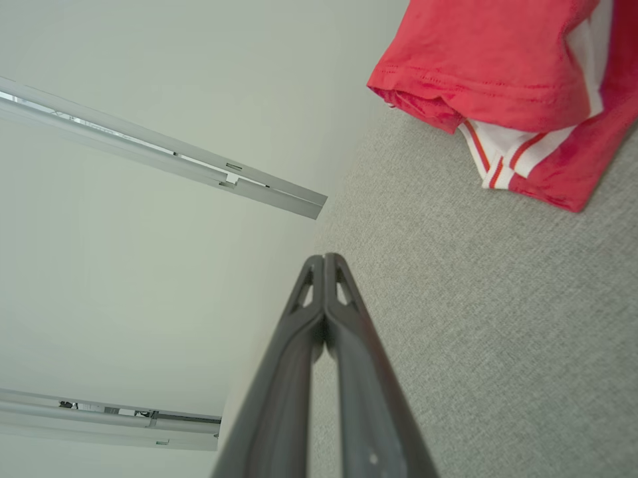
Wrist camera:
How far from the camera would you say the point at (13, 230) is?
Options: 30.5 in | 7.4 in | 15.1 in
30.5 in

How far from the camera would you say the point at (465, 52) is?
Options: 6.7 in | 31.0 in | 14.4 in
6.7 in

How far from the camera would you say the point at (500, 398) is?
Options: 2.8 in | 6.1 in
6.1 in

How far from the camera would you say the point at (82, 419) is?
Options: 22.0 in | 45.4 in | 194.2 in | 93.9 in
45.4 in

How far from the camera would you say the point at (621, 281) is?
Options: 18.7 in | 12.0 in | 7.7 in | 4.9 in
4.9 in

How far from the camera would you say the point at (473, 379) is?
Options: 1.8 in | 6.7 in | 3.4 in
6.7 in

